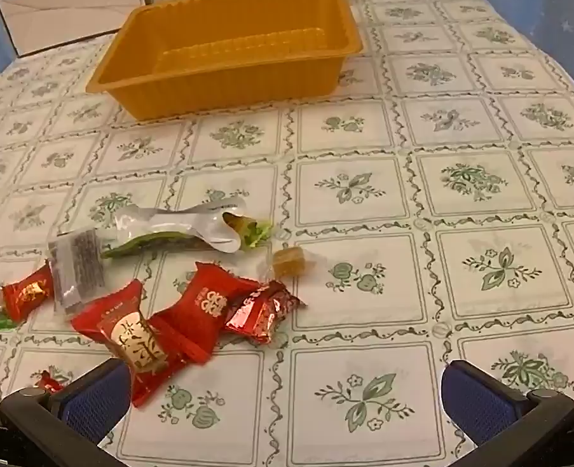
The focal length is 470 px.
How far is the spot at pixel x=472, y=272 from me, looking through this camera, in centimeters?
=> 30.3 centimeters.
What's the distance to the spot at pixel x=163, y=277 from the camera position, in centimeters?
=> 33.8 centimeters.
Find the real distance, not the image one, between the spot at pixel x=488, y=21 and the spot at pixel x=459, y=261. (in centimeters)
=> 41.1 centimeters.
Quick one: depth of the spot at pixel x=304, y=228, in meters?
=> 0.351 meters.
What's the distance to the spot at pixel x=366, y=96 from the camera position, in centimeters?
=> 46.3 centimeters.
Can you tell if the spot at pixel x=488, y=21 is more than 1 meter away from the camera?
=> No.
